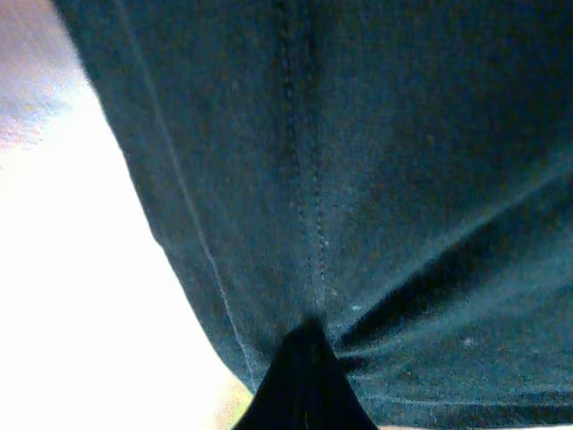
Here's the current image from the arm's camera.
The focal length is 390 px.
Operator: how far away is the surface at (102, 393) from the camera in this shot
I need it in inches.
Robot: Around 6.4 in.
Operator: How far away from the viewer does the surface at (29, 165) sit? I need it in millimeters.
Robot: 81 mm or so.
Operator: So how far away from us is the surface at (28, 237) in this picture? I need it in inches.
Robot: The depth is 3.9 in.
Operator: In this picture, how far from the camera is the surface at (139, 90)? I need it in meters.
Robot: The camera is 0.066 m from the surface at (139, 90).
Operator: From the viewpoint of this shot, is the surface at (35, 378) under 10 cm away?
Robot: no
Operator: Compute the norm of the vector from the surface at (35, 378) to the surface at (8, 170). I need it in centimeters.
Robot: Roughly 12.7 cm in a straight line.
